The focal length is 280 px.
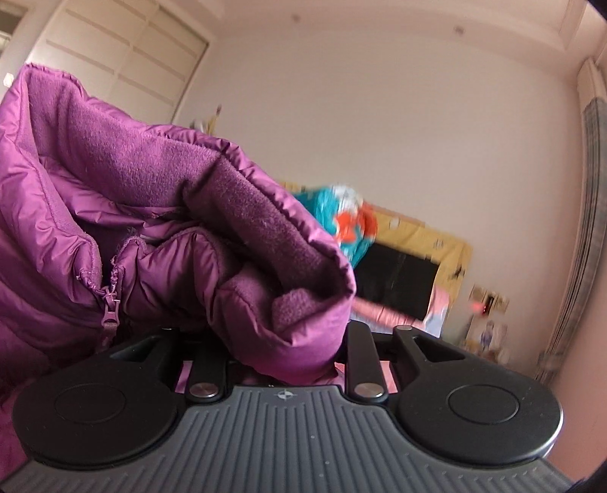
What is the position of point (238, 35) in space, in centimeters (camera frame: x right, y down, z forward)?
(-59.6, -208.2, 214.5)

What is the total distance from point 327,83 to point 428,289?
1.48 metres

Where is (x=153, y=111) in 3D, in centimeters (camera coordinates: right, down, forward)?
(-129.3, -121.0, 205.1)

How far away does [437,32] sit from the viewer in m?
1.34

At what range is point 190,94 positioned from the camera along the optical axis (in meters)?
2.27

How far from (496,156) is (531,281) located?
2.245 feet

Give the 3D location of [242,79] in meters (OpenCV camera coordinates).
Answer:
(-0.467, -1.404, 2.016)

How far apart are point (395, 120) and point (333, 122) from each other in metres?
0.39

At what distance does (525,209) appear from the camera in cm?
108.2

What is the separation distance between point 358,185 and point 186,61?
6.841 feet

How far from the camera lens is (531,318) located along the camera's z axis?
1.01 meters

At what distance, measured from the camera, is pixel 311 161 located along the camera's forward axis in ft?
5.44

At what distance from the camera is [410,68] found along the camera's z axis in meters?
1.42

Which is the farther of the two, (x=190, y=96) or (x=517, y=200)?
(x=190, y=96)

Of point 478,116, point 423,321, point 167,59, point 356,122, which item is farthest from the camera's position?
point 167,59

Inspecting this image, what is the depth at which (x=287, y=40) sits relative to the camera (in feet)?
6.13

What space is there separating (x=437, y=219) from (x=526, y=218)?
1.685ft

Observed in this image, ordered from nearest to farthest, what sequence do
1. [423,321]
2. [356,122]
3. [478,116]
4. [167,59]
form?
[423,321] → [478,116] → [356,122] → [167,59]

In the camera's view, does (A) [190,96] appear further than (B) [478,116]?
Yes

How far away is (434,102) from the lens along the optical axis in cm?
134.8

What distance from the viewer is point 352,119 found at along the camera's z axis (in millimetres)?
1569

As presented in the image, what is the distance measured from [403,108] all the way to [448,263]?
933 mm

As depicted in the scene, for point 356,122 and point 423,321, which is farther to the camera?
point 356,122
